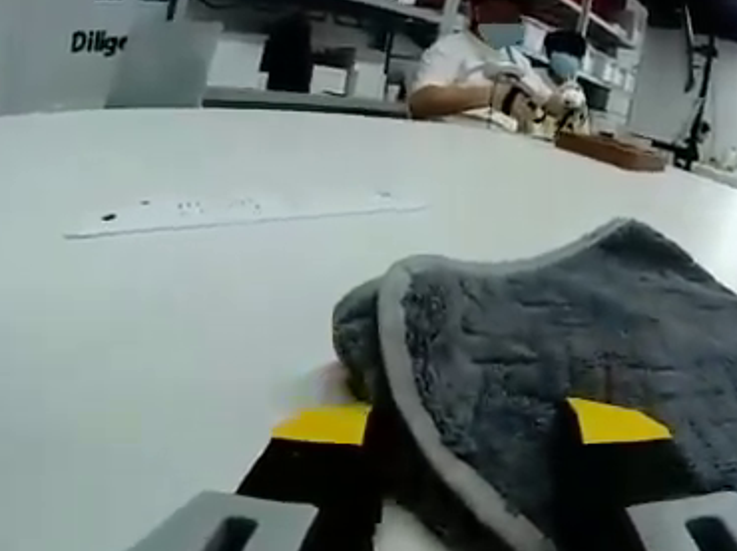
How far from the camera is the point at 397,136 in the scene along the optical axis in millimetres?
720

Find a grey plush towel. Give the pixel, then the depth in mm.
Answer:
(718, 382), 117 mm

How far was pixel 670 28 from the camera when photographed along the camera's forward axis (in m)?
3.716

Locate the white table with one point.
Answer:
(40, 341)

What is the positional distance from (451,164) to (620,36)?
4104 millimetres

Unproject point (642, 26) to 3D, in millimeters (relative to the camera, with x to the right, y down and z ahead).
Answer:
(3127, -2941, 3554)

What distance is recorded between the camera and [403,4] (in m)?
1.852

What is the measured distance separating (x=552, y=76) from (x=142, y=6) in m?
2.261

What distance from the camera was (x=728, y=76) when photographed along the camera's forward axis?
11.480 ft

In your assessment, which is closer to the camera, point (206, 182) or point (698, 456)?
point (698, 456)

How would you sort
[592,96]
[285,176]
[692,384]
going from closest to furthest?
1. [692,384]
2. [285,176]
3. [592,96]

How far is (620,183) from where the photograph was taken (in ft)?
2.175

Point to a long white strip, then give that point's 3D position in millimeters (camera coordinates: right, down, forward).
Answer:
(242, 211), at (-90, -41, 284)

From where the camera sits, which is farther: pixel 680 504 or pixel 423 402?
pixel 423 402

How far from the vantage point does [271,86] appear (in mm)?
2100

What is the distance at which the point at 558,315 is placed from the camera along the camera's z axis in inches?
6.15

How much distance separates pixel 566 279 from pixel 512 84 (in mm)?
1144

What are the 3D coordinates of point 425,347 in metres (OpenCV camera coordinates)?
(0.016, 0.021, 0.121)

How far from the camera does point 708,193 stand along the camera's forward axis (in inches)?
32.06

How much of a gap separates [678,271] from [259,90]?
195.3 centimetres
